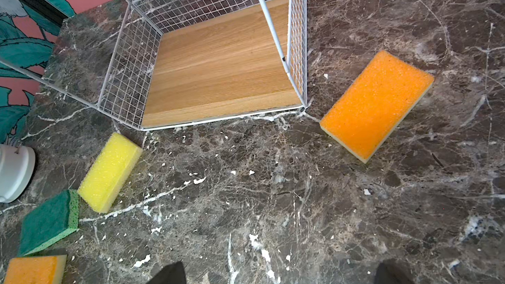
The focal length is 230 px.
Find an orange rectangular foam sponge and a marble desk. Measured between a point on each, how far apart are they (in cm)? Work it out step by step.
Orange rectangular foam sponge: at (375, 103), depth ≈ 27.1 cm
Marble desk: at (307, 217), depth ≈ 27.6 cm
Offset across the image ≈ 14.9 cm
Depth offset = 27.6 - 27.1 = 0.5 cm
Total distance = √(offset across the image² + depth offset²) = √(14.9² + 0.5²) = 14.9 cm
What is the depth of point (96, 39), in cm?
57.8
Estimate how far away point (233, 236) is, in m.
0.30
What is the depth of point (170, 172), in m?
0.37
